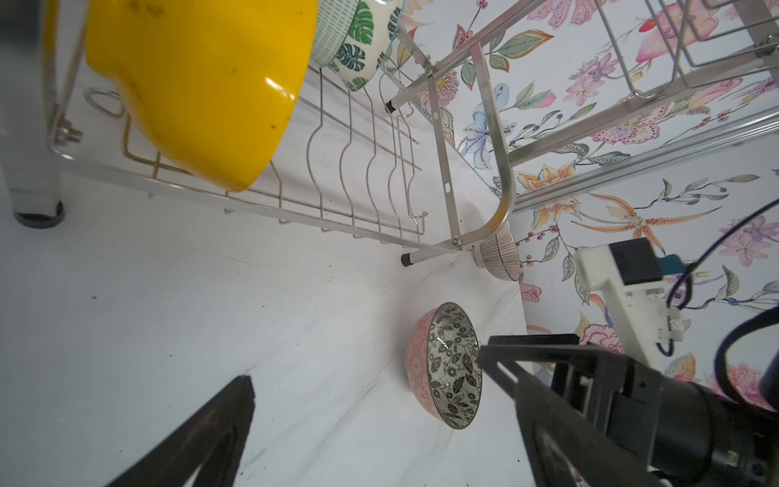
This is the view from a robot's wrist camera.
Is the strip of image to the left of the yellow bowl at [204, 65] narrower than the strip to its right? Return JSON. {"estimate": "yes"}
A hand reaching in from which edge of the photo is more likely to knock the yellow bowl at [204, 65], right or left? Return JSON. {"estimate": "left"}
